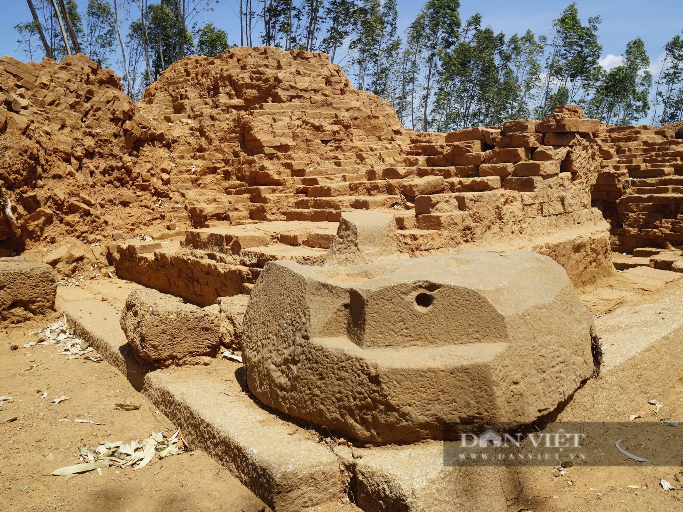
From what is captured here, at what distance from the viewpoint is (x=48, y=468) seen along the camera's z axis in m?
2.53

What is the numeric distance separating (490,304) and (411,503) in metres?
0.85

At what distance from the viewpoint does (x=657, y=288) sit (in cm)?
537

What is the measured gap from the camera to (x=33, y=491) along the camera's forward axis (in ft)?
7.68

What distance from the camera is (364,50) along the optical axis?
960 inches

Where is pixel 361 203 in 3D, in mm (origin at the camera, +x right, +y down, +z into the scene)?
(274, -696, 6363)

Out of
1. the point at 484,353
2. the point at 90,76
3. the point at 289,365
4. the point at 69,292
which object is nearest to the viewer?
the point at 484,353

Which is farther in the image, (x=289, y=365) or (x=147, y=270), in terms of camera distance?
(x=147, y=270)

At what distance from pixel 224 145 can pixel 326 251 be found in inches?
228

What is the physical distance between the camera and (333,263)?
2.98 m

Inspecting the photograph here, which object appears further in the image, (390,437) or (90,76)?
(90,76)

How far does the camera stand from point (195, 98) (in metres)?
10.4

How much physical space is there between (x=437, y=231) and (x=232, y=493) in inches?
136

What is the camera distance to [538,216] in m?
6.25

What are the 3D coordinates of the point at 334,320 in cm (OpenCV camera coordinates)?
(-3, 31, 228)

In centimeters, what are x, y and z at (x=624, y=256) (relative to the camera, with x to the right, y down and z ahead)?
(636, 2, 1060)

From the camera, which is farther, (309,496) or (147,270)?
(147,270)

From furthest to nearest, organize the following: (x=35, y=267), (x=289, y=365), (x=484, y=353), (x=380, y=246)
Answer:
(x=35, y=267) → (x=380, y=246) → (x=289, y=365) → (x=484, y=353)

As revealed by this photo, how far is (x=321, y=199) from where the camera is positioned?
696 cm

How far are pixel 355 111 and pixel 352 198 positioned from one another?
14.4 feet

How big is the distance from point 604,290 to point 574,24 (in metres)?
22.7

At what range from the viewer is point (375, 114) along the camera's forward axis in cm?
1053

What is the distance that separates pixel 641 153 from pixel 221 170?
481 inches
